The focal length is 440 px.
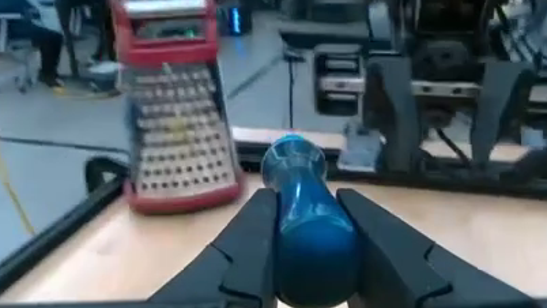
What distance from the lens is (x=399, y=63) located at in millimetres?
304

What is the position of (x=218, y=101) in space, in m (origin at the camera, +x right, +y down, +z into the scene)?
(-0.067, -0.064, 0.532)

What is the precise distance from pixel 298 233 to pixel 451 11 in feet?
0.886

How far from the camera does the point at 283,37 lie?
1.137 meters

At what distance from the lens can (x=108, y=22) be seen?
4384mm

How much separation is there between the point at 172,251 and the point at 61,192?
2236 millimetres

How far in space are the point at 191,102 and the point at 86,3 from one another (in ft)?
14.288

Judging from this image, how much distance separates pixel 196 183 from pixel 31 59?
4.811 metres

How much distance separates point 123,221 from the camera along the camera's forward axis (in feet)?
1.779

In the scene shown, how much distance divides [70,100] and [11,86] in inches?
40.00

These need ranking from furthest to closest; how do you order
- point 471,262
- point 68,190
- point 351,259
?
point 68,190
point 471,262
point 351,259

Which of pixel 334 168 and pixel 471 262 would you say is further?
pixel 334 168

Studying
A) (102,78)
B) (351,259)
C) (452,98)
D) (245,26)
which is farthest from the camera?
(245,26)

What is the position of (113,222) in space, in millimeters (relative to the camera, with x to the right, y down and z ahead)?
(-196, 84, 540)

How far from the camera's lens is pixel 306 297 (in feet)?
0.283

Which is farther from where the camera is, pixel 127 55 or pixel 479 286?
pixel 127 55

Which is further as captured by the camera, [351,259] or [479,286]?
[351,259]

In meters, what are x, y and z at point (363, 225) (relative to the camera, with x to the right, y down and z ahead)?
(0.017, 0.013, 0.084)

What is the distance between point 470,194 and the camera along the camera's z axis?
1.882 ft

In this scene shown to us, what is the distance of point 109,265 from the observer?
0.465m

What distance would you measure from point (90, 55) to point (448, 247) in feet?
15.460

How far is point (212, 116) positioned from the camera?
1.748 feet

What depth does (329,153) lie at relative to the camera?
0.654m
